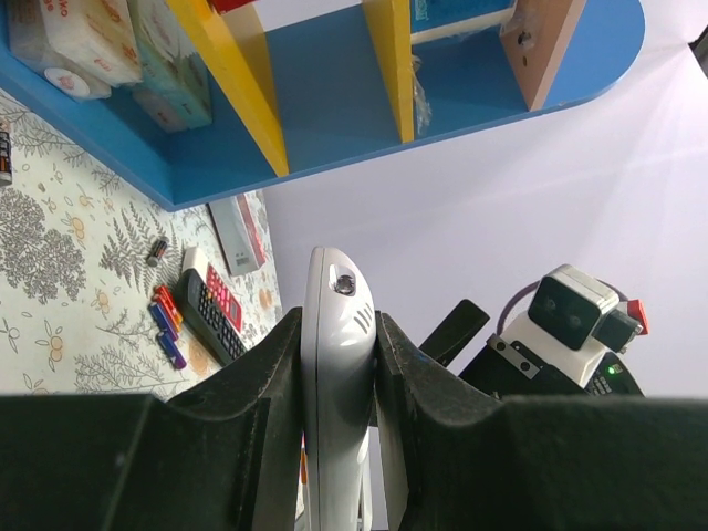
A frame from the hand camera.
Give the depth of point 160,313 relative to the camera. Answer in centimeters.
That's 39.7 cm.
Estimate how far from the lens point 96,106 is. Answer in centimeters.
It's about 36.5 cm away.
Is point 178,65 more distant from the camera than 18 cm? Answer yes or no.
Yes.
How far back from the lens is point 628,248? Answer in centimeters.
It's about 82.1 cm away.
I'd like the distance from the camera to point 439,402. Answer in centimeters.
About 7.4 cm from the camera.
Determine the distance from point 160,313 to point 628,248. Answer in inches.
Approximately 32.8 in.
